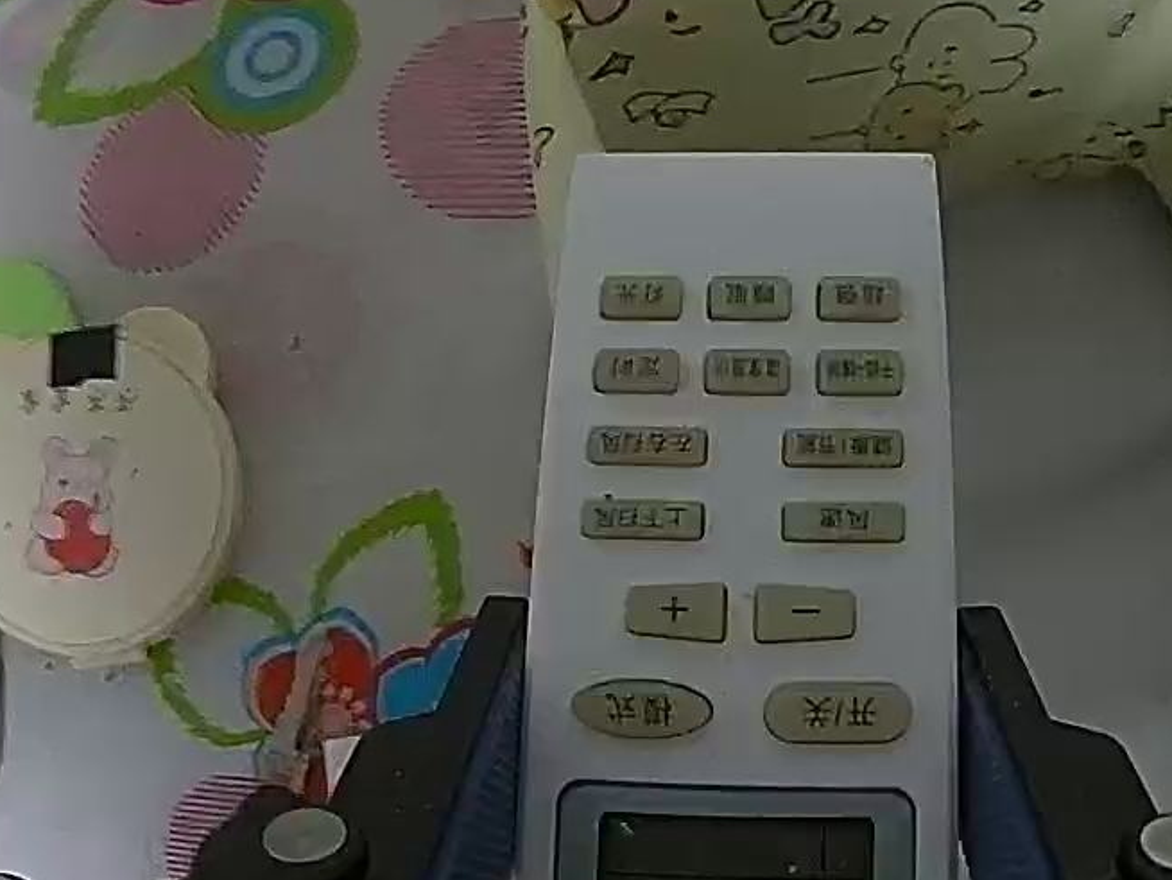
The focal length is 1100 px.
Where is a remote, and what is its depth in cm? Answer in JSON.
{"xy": [744, 567], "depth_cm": 10.9}
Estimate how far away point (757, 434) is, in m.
0.115
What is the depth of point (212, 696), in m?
0.209
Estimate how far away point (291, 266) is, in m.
0.252
